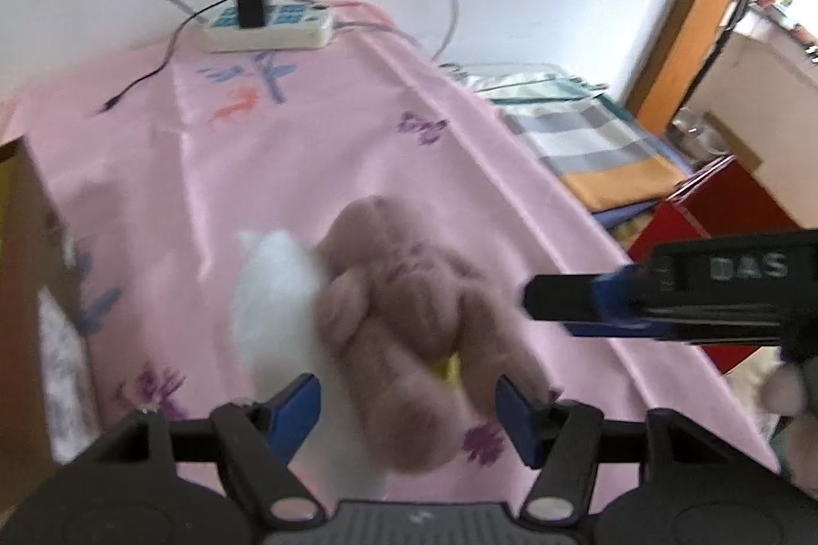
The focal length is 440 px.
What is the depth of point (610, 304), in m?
0.139
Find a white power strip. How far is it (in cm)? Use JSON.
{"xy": [294, 25], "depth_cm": 45.9}
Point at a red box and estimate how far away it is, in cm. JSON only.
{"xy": [721, 202], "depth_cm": 56.1}
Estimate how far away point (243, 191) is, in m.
0.323
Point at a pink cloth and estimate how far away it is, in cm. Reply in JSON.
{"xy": [226, 144], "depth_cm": 35.3}
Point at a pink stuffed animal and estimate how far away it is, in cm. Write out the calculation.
Position in the image: (402, 305)
Edge pixels: (338, 360), (495, 290)
Size in the image = sqrt((495 - 338)^2 + (360 - 290)^2) = 172 px
Physical size ≈ 8.2 cm
Distance = focal length * physical size / size in the image = 440 * 8.2 / 172 = 21.0 cm
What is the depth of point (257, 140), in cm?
36.2
